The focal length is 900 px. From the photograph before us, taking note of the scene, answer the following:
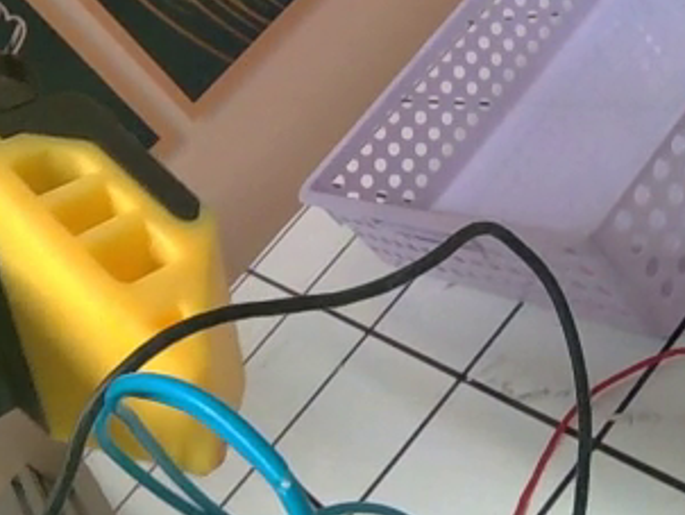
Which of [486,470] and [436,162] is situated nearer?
[486,470]

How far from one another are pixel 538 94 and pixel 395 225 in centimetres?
20.2

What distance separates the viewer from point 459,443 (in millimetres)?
446

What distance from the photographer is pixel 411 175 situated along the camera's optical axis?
1.983ft

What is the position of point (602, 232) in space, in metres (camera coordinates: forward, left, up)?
(0.362, -0.104, 0.010)

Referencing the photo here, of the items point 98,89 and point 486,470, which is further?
point 98,89

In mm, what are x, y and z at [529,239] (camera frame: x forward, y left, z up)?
(387, -80, 8)

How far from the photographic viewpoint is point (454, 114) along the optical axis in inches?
24.23

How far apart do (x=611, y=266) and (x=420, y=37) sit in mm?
553

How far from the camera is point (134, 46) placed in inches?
29.55

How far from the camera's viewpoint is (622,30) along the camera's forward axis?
24.14 inches

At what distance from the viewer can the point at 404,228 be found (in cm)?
48.0

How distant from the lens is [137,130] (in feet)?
2.505

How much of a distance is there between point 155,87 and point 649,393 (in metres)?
0.516

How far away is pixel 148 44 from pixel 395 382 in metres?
0.401

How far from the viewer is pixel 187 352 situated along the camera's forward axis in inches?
4.74

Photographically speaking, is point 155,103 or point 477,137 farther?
point 155,103
